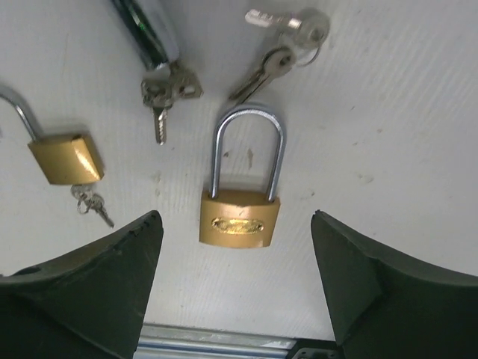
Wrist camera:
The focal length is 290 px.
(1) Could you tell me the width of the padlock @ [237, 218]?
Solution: I'd estimate 4.7 cm.
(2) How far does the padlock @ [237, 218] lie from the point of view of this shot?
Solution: About 21.1 cm from the camera.
